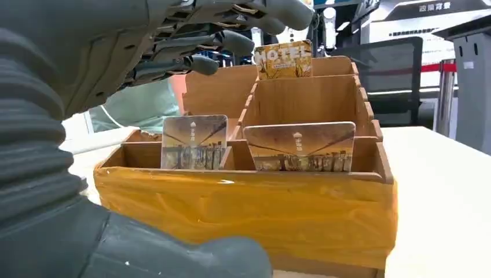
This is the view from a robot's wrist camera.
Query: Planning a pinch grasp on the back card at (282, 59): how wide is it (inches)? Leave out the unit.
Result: 1.4
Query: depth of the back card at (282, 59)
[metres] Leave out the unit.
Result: 0.254
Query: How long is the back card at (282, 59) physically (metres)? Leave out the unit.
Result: 0.057
